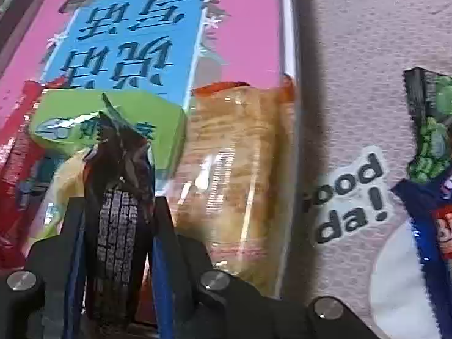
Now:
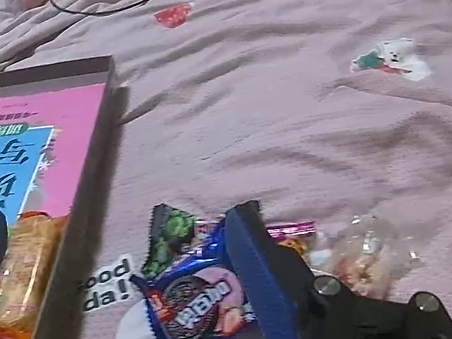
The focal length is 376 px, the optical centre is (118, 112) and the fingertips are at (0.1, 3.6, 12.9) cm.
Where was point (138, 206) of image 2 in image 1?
[370, 74]
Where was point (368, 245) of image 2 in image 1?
out of view
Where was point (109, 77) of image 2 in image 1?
out of view
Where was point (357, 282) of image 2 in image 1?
out of view
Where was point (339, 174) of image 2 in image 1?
out of view
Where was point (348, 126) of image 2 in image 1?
out of view
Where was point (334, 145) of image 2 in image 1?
out of view
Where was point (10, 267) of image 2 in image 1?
[203, 178]
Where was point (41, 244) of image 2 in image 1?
[258, 134]
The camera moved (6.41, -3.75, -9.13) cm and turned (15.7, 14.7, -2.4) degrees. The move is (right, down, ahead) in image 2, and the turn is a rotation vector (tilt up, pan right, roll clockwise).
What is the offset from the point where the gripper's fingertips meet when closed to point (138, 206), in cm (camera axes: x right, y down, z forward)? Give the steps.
Match in image 1: (370, 74)
Lens distortion: too large to triangulate
Depth by eye ~ 26.7 cm
Right of the camera ~ 1.5 cm
Down from the camera ~ 6.9 cm
Offset = (right, down, depth) - fingertips = (1.5, 6.9, 26.7) - (0.1, 3.6, 12.9) = (1.4, 3.3, 13.8) cm
Between the fingers? no
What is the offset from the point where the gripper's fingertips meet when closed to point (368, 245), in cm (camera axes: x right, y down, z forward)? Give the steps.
Match in image 1: out of view, so can't triangulate
Depth by eye ~ 16.1 cm
Right of the camera ~ 13.5 cm
Down from the camera ~ 7.2 cm
Offset = (right, down, depth) - fingertips = (13.5, 7.2, 16.1) - (0.1, 3.6, 12.9) = (13.4, 3.6, 3.2) cm
Between the fingers? no
